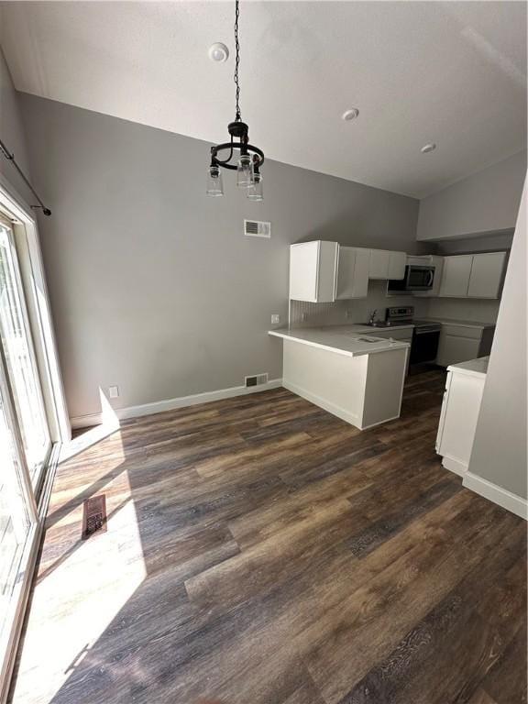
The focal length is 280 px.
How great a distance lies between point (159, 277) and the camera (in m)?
2.99

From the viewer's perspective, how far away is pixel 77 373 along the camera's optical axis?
2.79 meters

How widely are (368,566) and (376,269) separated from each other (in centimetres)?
367

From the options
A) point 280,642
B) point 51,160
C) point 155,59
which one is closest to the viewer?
point 280,642

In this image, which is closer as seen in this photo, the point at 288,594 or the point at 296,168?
the point at 288,594

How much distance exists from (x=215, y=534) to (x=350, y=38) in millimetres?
3441

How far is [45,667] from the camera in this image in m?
1.13

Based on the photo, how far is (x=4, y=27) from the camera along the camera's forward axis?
5.67ft

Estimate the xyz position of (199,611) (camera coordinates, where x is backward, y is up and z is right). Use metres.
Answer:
(-1.32, -1.22, -0.30)

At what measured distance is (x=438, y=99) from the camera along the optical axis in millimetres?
2619

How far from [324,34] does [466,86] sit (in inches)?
58.5

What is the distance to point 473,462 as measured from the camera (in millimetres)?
2090

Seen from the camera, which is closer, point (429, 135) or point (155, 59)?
point (155, 59)

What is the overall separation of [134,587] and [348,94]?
12.6ft

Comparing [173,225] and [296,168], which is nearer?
[173,225]

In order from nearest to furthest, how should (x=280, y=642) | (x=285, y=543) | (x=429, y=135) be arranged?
(x=280, y=642) → (x=285, y=543) → (x=429, y=135)

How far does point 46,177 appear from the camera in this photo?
240 centimetres

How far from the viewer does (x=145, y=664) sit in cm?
114

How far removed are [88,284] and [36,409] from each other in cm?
120

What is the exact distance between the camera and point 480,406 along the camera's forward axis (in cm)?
199

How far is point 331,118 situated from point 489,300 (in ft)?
13.1

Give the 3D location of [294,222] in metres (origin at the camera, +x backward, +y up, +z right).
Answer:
(-3.68, 1.68, 0.40)

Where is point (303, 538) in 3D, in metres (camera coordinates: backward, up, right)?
(-1.70, -1.12, 0.24)
